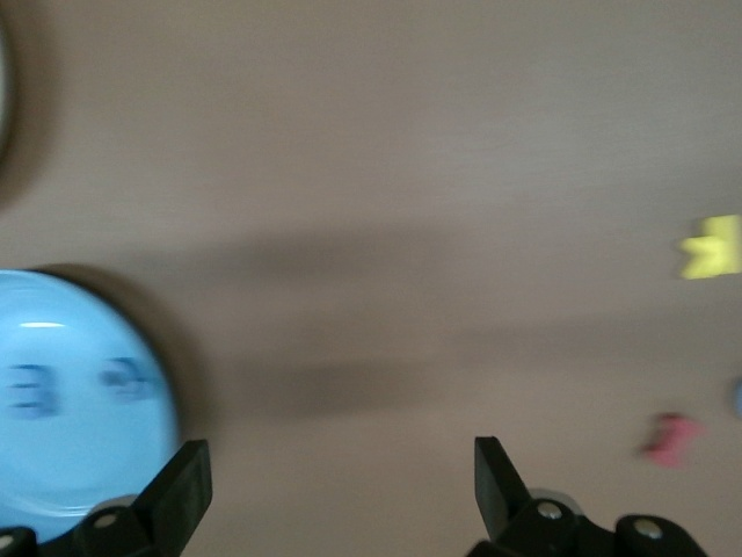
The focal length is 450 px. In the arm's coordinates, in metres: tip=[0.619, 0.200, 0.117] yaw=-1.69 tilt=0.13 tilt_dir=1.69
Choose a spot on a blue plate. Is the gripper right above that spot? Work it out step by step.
Blue plate: at (70, 465)
Spot straight below the gripper: (378, 347)
Offset right in the picture ≈ -0.215 m
Offset up in the picture ≈ -0.086 m
Picture right, in the arm's axes = (cos(yaw), sin(yaw)) = (cos(-1.69), sin(-1.69)) = (-0.119, -0.993)
Picture up, in the arm's axes = (-sin(yaw), cos(yaw)) = (0.993, -0.119)
Move = offset right × picture right + offset up × picture up = -0.215 × (-0.119, -0.993) + (-0.086) × (0.993, -0.119) = (-0.060, 0.224) m
Target = tip + move = (0.619, 0.200) + (-0.060, 0.224) = (0.559, 0.424) m
Distance to move = √((-0.060)² + 0.224²) = 0.232 m
Lined up (within 0.02 m)? 0.232 ≥ 0.02, so no
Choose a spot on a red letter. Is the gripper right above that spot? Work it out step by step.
Red letter: at (673, 438)
Spot straight below the gripper: (378, 347)
Offset right in the picture ≈ 0.180 m
Offset up in the picture ≈ -0.055 m
Picture right, in the arm's axes = (cos(yaw), sin(yaw)) = (cos(-1.69), sin(-1.69)) = (-0.119, -0.993)
Picture up, in the arm's axes = (-sin(yaw), cos(yaw)) = (0.993, -0.119)
Move = offset right × picture right + offset up × picture up = 0.180 × (-0.119, -0.993) + (-0.055) × (0.993, -0.119) = (-0.076, -0.172) m
Target = tip + move = (0.619, 0.200) + (-0.076, -0.172) = (0.543, 0.028) m
Distance to move = √((-0.076)² + (-0.172)²) = 0.188 m
Lined up (within 0.02 m)? 0.188 ≥ 0.02, so no
